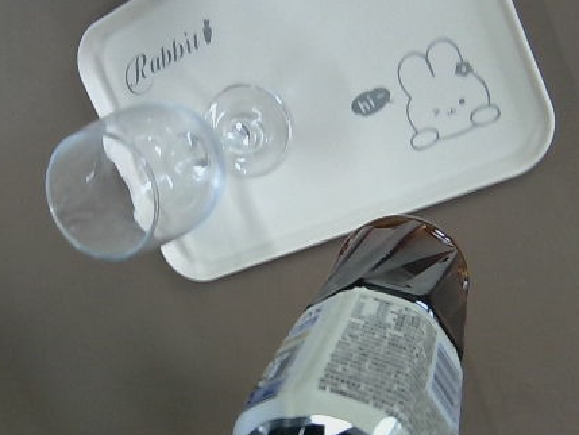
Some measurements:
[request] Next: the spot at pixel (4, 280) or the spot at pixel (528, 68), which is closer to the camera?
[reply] spot at pixel (528, 68)
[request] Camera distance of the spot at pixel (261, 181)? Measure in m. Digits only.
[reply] 0.480
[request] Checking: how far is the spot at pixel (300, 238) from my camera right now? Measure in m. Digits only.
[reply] 0.482
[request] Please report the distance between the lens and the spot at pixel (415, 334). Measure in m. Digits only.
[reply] 0.206
